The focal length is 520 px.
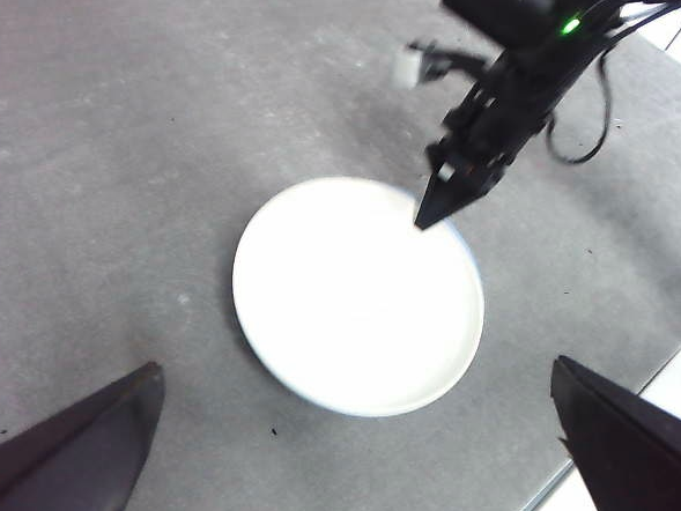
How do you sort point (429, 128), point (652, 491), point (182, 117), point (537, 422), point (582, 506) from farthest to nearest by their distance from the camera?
point (429, 128)
point (182, 117)
point (537, 422)
point (582, 506)
point (652, 491)

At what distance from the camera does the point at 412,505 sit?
0.386 m

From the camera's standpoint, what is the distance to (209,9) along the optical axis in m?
0.704

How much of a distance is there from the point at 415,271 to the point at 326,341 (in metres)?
0.110

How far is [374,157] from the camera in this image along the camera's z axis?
597mm

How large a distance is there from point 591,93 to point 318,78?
0.412 m

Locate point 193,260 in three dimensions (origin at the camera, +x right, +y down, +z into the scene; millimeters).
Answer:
(-131, 5, 474)

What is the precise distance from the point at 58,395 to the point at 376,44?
1.912 ft

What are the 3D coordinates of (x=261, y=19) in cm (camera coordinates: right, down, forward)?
(-10.6, -32.1, 71.5)

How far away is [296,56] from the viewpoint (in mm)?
681

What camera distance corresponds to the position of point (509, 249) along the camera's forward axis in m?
0.554

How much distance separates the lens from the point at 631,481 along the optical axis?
90 millimetres

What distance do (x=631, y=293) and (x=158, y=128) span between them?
1.736ft

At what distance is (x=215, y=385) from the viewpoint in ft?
1.350

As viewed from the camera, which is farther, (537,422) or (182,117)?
(182,117)

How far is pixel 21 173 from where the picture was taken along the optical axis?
495 millimetres

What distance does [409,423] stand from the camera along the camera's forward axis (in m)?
0.421

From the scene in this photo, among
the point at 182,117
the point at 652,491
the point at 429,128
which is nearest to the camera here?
the point at 652,491

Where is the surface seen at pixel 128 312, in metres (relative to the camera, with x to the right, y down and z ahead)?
(-0.171, 0.046, 0.434)

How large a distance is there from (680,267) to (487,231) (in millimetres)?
231

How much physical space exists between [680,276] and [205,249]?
51.2 cm

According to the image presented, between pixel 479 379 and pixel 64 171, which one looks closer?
pixel 479 379

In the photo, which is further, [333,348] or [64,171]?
[64,171]
